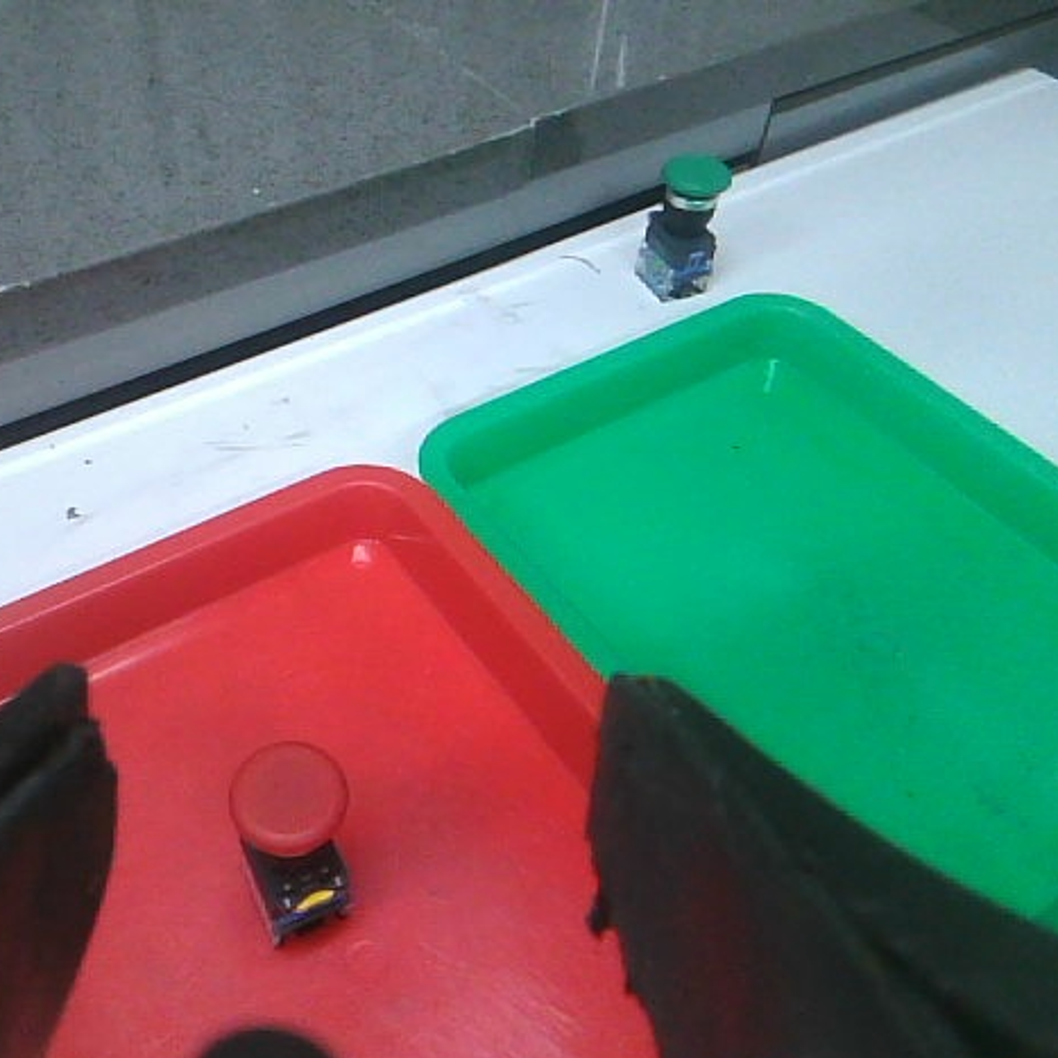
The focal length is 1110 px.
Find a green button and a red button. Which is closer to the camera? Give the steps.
Green button: at (694, 175), depth ~ 62.6 cm
Red button: at (286, 794), depth ~ 35.4 cm
Compare the depths: 35.4 < 62.6
Closer: red button
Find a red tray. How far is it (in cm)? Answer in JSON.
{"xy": [331, 612], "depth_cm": 50.0}
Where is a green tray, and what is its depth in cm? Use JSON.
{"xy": [751, 510], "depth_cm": 54.6}
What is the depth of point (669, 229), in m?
0.648
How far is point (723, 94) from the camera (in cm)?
69.8
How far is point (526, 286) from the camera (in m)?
0.679
